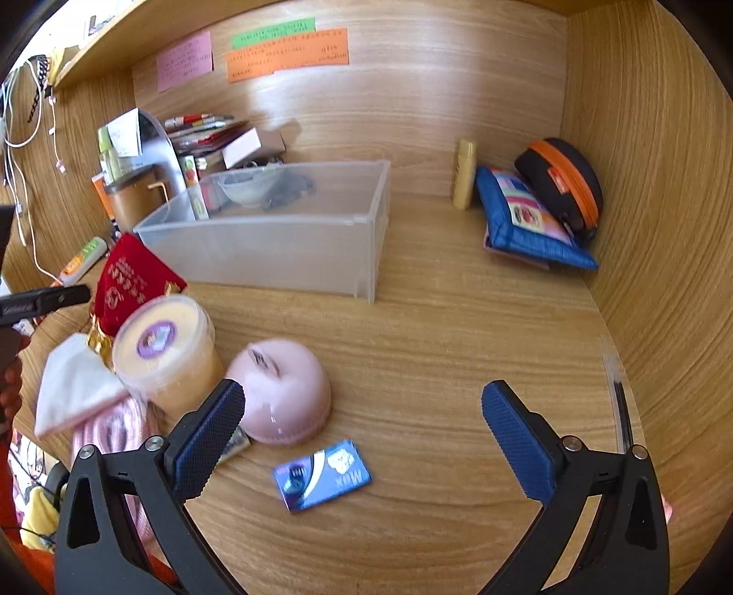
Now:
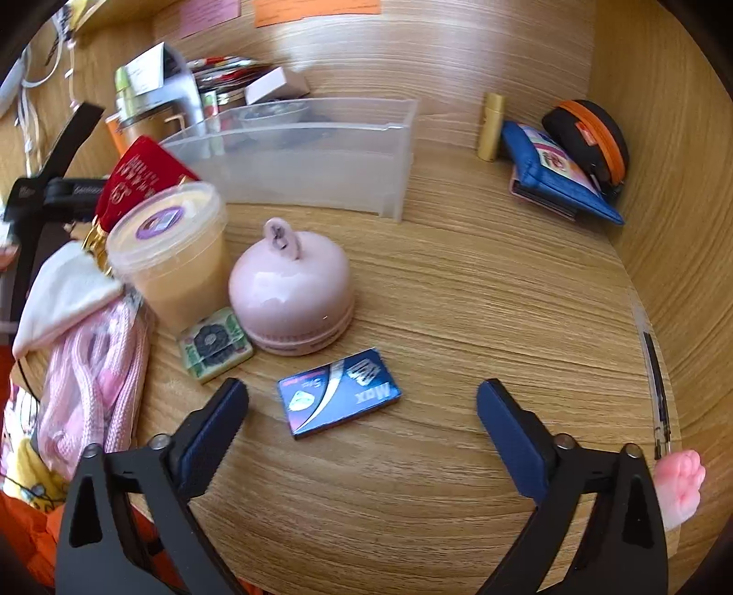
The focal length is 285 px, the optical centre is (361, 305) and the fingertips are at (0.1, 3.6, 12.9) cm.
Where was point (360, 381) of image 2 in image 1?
[338, 469]
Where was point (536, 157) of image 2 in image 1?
[507, 215]
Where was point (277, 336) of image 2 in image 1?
[268, 436]
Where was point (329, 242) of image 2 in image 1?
[305, 351]
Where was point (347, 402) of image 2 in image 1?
[328, 487]
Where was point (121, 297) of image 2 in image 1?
[130, 393]
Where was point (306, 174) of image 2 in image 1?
[283, 262]
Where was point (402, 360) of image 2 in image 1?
[374, 446]
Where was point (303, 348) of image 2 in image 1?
[290, 443]
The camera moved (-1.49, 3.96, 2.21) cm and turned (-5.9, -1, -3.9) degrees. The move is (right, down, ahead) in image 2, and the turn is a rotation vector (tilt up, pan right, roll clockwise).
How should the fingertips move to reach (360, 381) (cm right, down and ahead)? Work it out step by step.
Same point in image 1: (338, 469)
Lens distortion: too large to triangulate
Depth by eye ≈ 12.0 cm
Right of the camera = (x - centre x) × depth / focal length = (360 - 361) × 12.0 / 285 = 0.0 cm
Down from the camera = (y - centre y) × depth / focal length = (381 - 305) × 12.0 / 285 = 3.2 cm
Offset = (right, down, depth) - fingertips = (0.0, 3.2, 12.0) - (0.1, 3.6, 12.9) = (-0.1, -0.4, -0.9) cm
Is that point where the fingertips would close? yes
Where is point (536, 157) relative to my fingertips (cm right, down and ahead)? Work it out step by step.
Same point in image 1: (507, 215)
Lens distortion: too large to triangulate
Depth by eye ≈ 20.5 cm
Right of the camera ≈ 16.6 cm
Down from the camera ≈ -14.0 cm
Offset = (right, down, depth) - fingertips = (16.6, -14.0, 20.5) - (0.1, 3.6, 12.9) = (16.5, -17.6, 7.6) cm
Is that point where the fingertips would close? no
